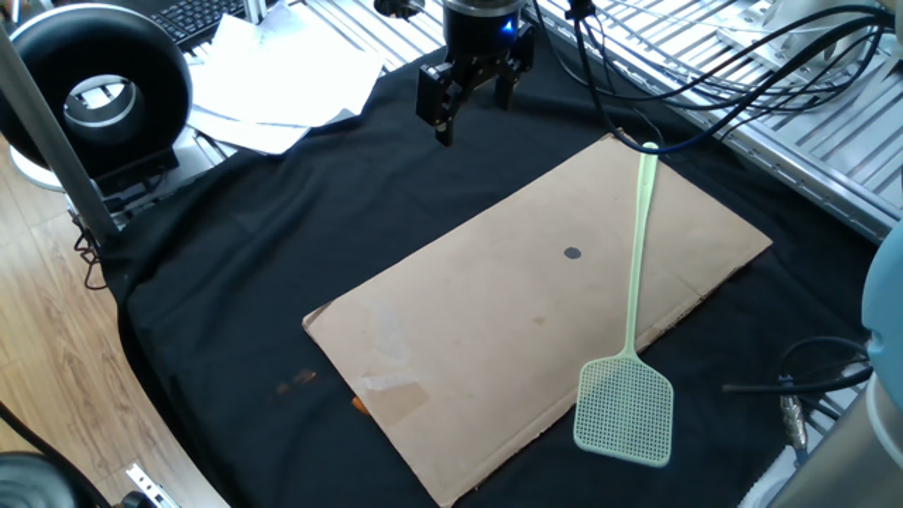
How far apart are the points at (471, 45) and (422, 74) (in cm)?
5.7
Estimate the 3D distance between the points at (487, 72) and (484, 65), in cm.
1.3
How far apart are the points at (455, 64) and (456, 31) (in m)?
0.04
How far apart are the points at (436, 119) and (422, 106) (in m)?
0.02
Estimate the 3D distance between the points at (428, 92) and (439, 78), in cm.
2.2
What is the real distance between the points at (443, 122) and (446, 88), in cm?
3.6
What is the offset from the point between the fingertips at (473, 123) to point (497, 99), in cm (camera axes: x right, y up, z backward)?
2.8, 3.1, -1.3
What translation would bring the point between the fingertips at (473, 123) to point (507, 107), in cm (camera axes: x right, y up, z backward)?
3.9, 1.9, -0.7
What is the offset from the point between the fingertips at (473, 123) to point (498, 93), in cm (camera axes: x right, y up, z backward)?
3.0, 3.5, -0.6
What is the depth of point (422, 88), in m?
0.66
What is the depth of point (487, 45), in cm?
62.7
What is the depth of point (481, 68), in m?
0.66
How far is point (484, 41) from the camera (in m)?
0.62
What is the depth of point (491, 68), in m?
0.69
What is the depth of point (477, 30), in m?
0.61
